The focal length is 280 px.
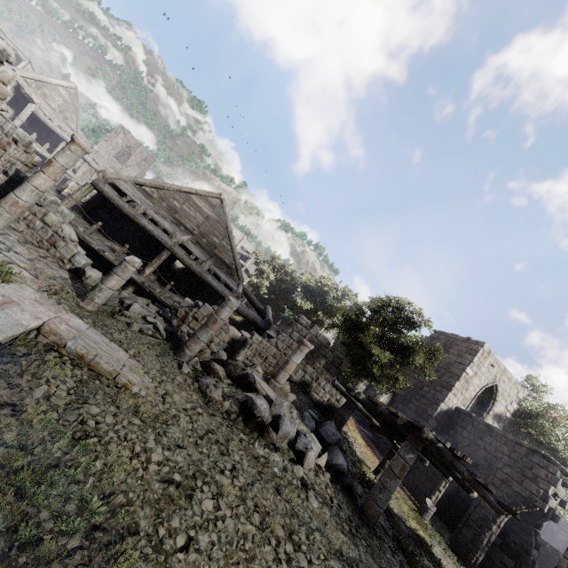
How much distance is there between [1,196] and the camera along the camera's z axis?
34.1ft

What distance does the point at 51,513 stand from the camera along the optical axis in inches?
142

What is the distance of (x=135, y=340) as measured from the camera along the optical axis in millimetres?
9094

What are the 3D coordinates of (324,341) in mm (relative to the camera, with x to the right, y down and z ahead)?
(2066, 2929, 14531)

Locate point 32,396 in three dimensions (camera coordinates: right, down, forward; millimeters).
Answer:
(-4298, 1918, 4852)

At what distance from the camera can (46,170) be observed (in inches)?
335

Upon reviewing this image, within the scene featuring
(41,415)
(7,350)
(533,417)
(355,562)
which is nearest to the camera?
(41,415)

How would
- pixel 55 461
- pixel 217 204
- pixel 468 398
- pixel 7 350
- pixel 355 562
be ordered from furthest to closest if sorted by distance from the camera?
pixel 468 398
pixel 217 204
pixel 355 562
pixel 7 350
pixel 55 461

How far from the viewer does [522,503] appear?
1337 cm

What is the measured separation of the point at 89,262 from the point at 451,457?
14.8m

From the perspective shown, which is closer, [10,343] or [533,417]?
[10,343]

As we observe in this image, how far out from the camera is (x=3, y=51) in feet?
24.8

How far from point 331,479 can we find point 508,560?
1383 centimetres

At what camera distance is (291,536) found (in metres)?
5.79

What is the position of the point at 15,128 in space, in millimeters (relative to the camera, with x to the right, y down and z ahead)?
(-9490, -5506, 10039)

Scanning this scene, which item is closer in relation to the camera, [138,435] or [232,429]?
[138,435]

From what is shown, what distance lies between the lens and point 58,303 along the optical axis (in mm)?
8156

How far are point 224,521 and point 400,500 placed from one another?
38.4 feet

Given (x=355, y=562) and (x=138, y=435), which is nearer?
(x=138, y=435)

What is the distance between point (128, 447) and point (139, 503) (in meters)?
1.06

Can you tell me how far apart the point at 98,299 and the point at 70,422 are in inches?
203

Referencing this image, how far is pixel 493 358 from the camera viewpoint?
19484 mm

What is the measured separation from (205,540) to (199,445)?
2.04 m
